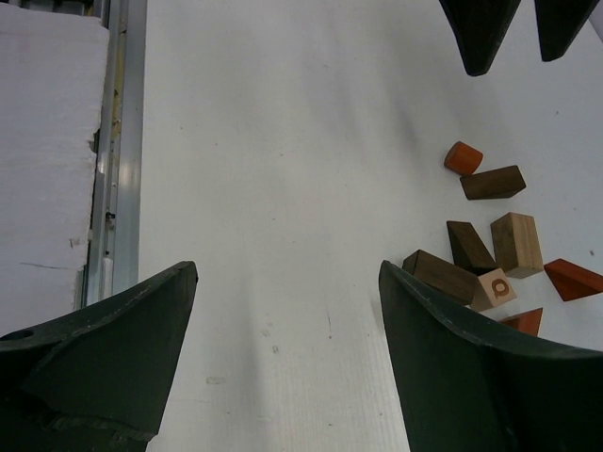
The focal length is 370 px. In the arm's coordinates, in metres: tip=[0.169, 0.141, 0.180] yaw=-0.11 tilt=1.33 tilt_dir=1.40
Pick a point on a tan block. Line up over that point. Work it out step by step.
Tan block: pixel (495, 291)
Where the gripper would land: (242, 337)
Gap right in the image ≈ 0.221 m
Gap up in the image ≈ 0.046 m
Image right, in the arm's axes = (cos(yaw), sin(yaw)) = (cos(-0.11), sin(-0.11)) = (0.994, -0.110)
Image up, in the arm's axes = (-sin(yaw), cos(yaw)) = (0.110, 0.994)
Move = gap right × image right + gap up × image up = 0.221 × (0.994, -0.110) + 0.046 × (0.110, 0.994) = (0.225, 0.021) m
Goal = tip + move = (0.169, 0.141) + (0.225, 0.021) = (0.394, 0.162) m
Length of the move = √(0.225² + 0.021²) = 0.226 m
Lined up before the move (within 0.02 m)? 0.226 ≥ 0.02, so no
